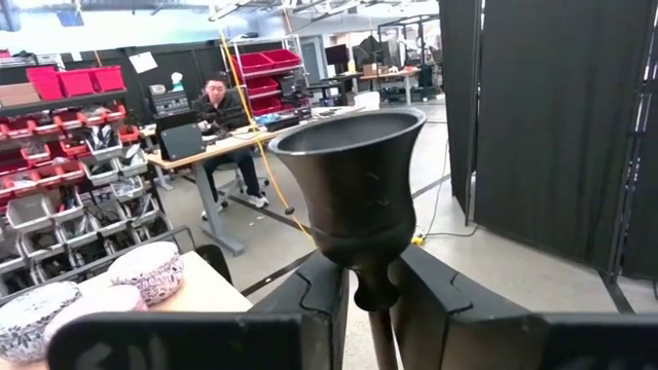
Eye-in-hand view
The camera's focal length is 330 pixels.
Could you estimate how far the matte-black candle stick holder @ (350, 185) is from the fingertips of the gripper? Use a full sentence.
The distance separating the matte-black candle stick holder @ (350, 185) from the fingertips is 4.6 cm.

